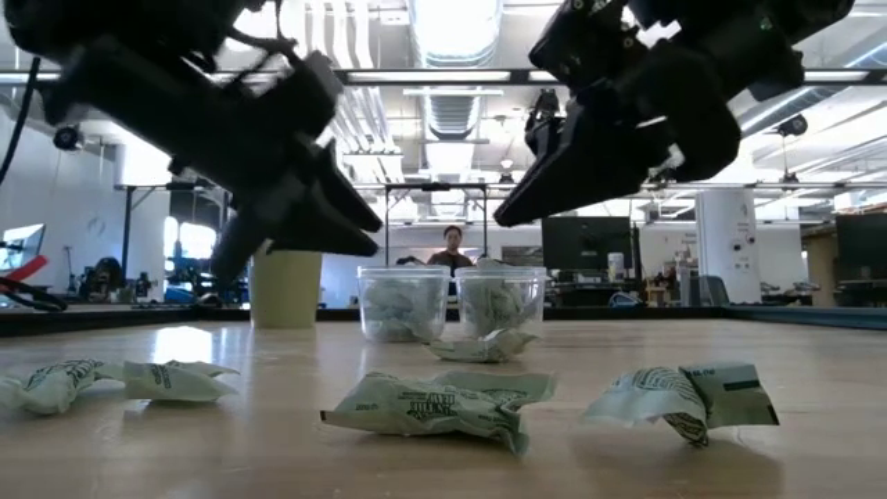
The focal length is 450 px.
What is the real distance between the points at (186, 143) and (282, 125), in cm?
6.0
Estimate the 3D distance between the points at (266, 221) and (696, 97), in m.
0.215
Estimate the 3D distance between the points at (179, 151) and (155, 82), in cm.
4.1
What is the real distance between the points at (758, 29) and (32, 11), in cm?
43.1
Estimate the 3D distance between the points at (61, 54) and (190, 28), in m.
0.099
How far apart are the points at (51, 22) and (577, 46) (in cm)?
31.9
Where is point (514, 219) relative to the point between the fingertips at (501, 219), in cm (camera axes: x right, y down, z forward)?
0.7, 0.1, -1.1
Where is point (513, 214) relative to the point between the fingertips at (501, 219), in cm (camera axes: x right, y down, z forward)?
0.6, -0.3, -1.2
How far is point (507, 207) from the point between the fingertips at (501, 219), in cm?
1.4
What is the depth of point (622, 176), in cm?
25.6
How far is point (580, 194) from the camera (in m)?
0.268
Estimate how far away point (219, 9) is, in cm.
26.7
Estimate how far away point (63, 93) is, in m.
0.263
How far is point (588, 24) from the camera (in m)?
0.249
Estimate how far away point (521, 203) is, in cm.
27.4
